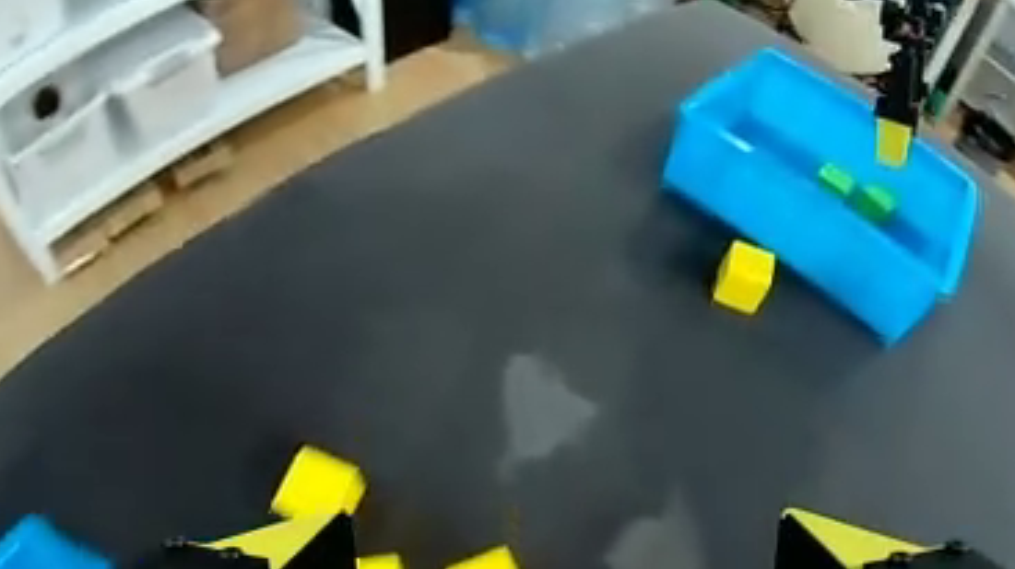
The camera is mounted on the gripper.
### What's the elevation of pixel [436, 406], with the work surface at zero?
0 cm

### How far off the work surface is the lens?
29 cm

